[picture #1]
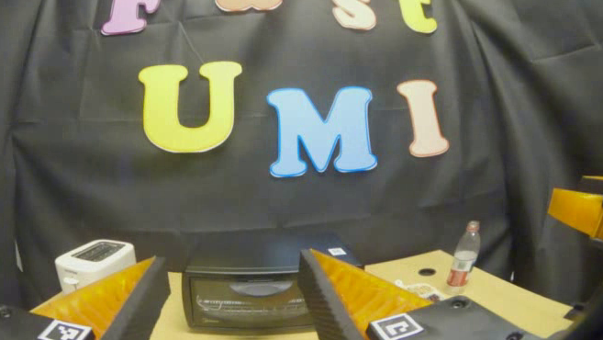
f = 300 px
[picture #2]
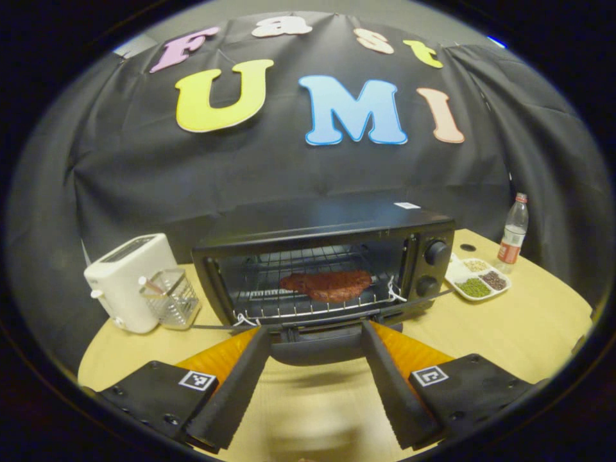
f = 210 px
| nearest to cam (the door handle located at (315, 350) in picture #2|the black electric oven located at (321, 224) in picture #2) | The door handle. |
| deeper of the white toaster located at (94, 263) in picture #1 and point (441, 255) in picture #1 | Point (441, 255) in picture #1. |
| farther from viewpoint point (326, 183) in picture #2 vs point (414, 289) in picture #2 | Point (326, 183) in picture #2. |
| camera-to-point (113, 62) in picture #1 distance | 0.819 metres. |
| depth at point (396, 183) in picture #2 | 0.632 metres. |
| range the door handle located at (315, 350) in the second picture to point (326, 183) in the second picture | 0.548 metres. |
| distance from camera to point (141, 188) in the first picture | 0.838 metres. |
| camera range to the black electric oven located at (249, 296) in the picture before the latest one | 0.543 metres. |
